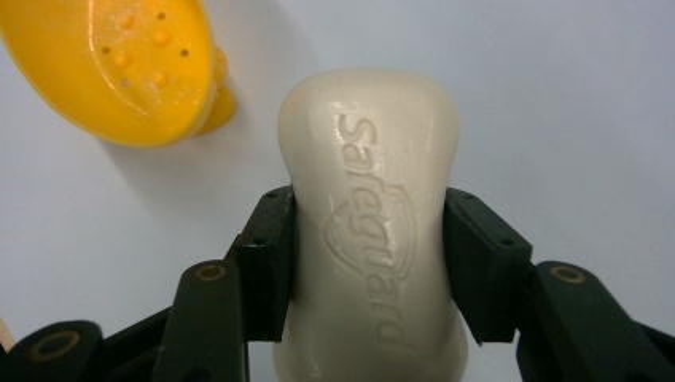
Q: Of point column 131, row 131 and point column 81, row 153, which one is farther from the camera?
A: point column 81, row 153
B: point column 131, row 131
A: A
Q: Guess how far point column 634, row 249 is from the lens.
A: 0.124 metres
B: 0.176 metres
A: B
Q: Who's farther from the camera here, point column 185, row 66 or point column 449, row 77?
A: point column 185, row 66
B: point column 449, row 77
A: B
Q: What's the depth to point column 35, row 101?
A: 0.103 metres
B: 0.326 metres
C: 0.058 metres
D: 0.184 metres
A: D
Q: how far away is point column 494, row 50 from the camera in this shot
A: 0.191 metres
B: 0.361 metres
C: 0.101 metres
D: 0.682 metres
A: A
